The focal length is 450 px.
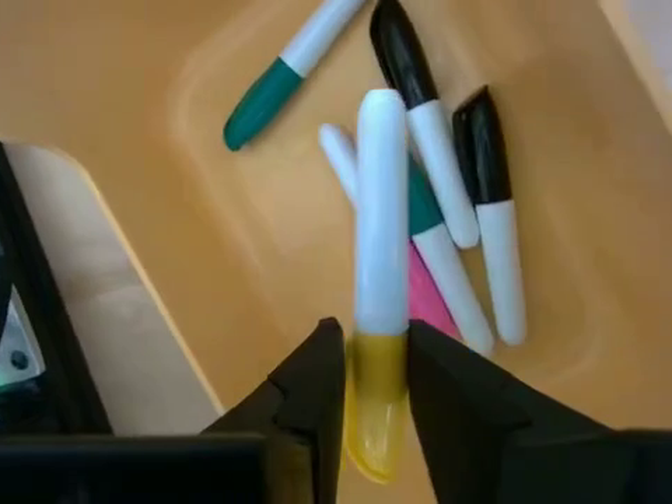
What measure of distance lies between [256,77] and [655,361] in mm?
177

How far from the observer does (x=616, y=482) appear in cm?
3.8

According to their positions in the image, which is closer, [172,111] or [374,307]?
[374,307]

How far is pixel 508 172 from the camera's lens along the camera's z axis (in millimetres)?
149

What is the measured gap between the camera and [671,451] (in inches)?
1.38

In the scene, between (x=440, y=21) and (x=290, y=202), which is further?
(x=290, y=202)

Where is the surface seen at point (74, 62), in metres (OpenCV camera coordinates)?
(-0.082, -0.060, 0.141)

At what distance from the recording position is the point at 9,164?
0.21m

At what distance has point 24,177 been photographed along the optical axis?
0.687 feet

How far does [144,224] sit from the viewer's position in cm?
15.5

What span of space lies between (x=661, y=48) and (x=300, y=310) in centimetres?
15.1

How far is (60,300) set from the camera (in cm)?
21.6

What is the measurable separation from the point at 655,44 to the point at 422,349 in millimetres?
127

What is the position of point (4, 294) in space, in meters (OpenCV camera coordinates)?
(-0.144, 0.019, 0.192)

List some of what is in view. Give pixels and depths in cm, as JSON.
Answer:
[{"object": "pink-capped marker", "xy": [437, 311], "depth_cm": 15.8}, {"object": "yellow-capped marker", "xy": [378, 336], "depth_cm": 9.6}, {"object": "green-capped marker", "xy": [282, 77], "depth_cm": 16.1}]

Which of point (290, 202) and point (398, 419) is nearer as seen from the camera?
point (398, 419)

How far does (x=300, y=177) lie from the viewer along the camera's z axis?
0.17 m

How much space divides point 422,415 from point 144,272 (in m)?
0.10
